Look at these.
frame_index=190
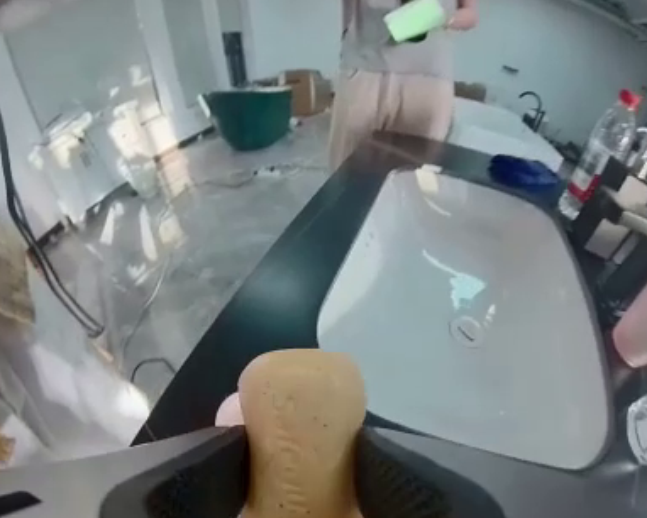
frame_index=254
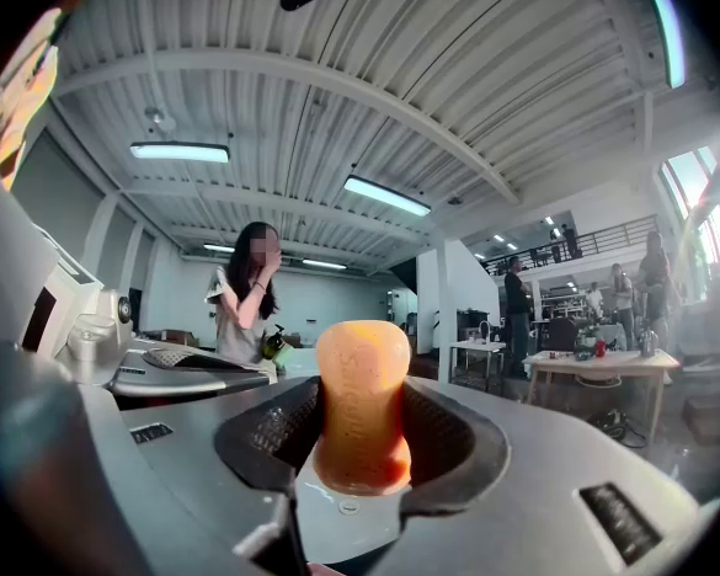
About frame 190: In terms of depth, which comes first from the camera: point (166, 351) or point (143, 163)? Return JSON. {"estimate": "point (166, 351)"}
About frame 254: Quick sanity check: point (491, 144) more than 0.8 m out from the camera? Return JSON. {"estimate": true}
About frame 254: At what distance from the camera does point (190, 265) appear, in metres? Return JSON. {"estimate_m": 4.54}
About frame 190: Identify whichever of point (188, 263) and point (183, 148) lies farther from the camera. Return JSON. {"estimate": "point (183, 148)"}
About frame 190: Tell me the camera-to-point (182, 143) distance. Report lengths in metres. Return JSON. {"estimate_m": 2.95}
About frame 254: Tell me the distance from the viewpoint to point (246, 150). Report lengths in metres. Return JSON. {"estimate_m": 1.85}
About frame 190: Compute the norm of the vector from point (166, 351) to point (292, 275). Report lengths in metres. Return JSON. {"estimate_m": 1.08}
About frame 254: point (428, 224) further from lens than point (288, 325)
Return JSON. {"estimate": false}
